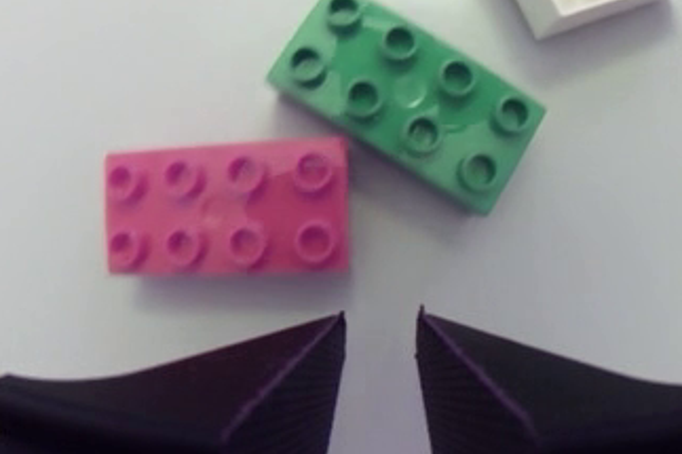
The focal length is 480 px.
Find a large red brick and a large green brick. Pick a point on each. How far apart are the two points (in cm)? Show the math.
Large red brick: pixel (226, 207), depth ≈ 10.8 cm
Large green brick: pixel (408, 93), depth ≈ 11.2 cm
Offset across the image ≈ 5.0 cm
Depth offset = 11.2 - 10.8 = 0.4 cm
Distance = √(offset across the image² + depth offset²) = √(5.0² + 0.4²) = 5.0 cm
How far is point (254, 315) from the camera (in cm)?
12.9
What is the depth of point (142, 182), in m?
0.107
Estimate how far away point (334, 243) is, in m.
0.107
